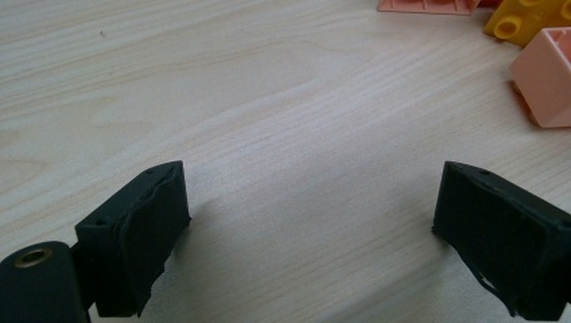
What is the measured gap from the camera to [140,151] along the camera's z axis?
0.12 m

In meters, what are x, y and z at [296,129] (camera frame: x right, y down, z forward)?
(0.005, -0.013, 0.119)

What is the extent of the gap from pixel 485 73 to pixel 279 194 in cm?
10.9

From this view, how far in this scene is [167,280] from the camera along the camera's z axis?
9.4 cm

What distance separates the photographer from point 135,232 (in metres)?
0.06

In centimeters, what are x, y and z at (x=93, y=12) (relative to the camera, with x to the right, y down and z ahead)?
(-10.4, -8.1, 15.6)

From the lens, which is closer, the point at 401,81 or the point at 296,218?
the point at 296,218

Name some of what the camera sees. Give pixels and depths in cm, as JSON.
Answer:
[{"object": "pink brick", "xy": [547, 84], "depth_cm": 10.8}, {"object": "yellow brick", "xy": [525, 20], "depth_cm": 12.8}]

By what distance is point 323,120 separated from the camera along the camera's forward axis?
0.396 ft

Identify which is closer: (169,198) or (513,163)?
(169,198)

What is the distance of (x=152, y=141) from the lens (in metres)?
0.12

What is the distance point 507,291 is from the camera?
6.6 cm

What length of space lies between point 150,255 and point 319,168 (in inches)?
2.53

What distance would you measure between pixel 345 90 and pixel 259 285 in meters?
0.09

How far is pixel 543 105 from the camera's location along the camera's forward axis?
11.0 centimetres

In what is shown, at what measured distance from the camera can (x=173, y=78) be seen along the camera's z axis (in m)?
0.13
